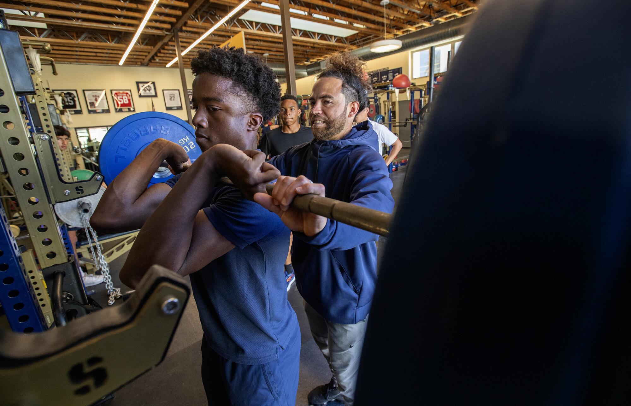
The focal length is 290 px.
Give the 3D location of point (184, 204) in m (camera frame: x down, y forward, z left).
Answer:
(0.00, 0.70, 0.31)

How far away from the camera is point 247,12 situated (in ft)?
23.3

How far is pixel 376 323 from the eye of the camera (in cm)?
21

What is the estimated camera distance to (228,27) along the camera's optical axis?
7586 millimetres

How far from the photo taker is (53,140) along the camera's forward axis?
2.74m

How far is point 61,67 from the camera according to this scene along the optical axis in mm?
9672

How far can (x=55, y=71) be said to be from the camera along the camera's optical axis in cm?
332

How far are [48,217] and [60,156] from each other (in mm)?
2218

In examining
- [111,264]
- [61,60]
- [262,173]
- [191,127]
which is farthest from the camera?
[61,60]

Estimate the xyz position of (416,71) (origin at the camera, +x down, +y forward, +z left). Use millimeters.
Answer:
(-4728, 10531, -3625)

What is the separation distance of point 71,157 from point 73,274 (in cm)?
572

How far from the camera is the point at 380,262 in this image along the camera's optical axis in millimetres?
201

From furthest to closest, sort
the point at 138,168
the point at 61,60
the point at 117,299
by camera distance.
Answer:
the point at 61,60 > the point at 117,299 > the point at 138,168

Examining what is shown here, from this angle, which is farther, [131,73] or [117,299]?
[131,73]

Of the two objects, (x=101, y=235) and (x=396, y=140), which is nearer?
(x=101, y=235)

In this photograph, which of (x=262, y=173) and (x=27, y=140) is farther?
(x=27, y=140)

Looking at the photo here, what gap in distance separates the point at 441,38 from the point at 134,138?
28.5 ft

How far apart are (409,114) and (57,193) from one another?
10579 mm

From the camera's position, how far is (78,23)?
6.78m

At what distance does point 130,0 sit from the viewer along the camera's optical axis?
5922mm

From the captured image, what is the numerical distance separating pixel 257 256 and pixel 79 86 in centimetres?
1275

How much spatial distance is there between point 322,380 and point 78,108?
12.3 m

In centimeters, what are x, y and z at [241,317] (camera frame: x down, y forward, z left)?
(35, 89, 22)
